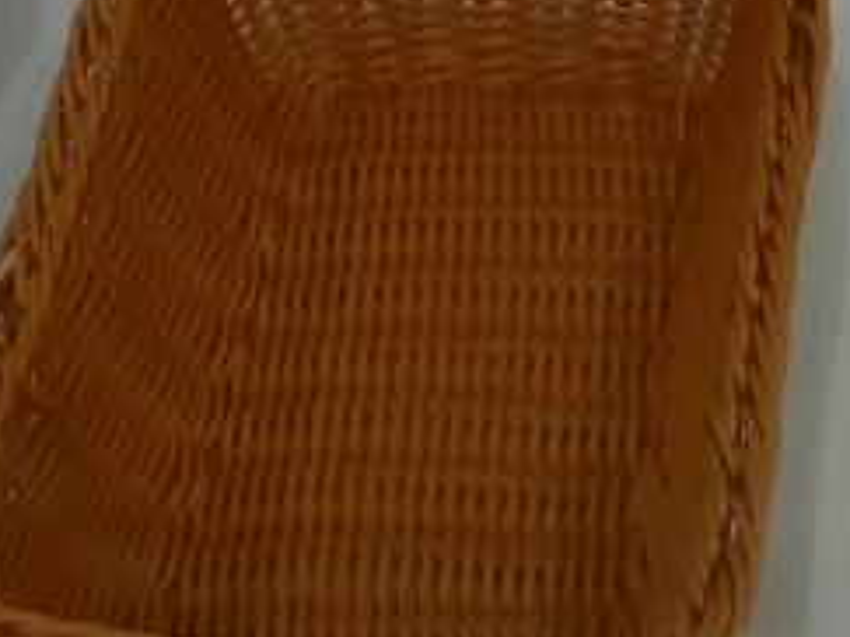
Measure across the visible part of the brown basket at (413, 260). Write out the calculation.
True size ~ 19.6 cm
Edge pixels: (16, 212), (787, 307)
Size in pixels = sqrt((787 - 16)**2 + (307 - 212)**2) = 777 px
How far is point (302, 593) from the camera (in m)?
0.56
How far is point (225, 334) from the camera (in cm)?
60.5
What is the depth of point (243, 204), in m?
0.63
